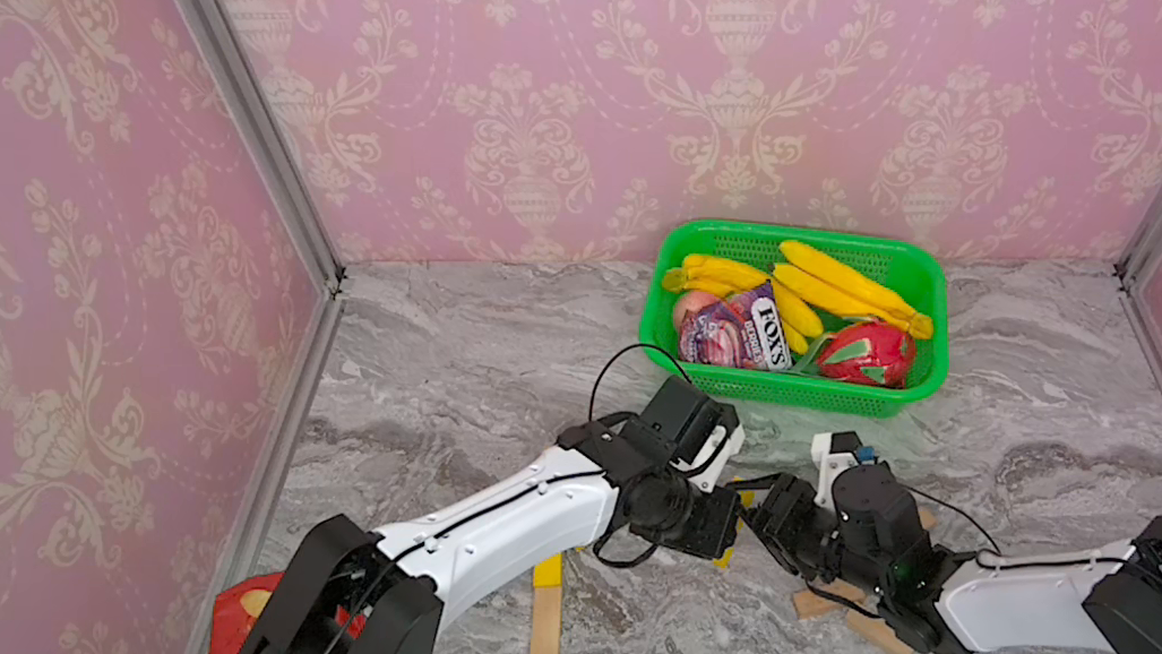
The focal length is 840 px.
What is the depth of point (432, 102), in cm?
104.5
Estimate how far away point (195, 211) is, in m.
0.948
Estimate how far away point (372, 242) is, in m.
1.234
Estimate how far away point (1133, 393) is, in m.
1.098
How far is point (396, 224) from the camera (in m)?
1.212
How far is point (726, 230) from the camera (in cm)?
115.6
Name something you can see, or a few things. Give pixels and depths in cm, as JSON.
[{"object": "natural wooden block near yellow", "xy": [544, 653], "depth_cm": 87.3}, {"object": "green plastic basket", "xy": [810, 316], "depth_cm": 109.5}, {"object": "purple snack packet", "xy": [745, 328], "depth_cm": 106.2}, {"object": "red dragon fruit", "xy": [867, 352], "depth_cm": 101.8}]
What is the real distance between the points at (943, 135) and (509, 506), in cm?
79.4
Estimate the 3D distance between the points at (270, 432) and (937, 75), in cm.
96.7
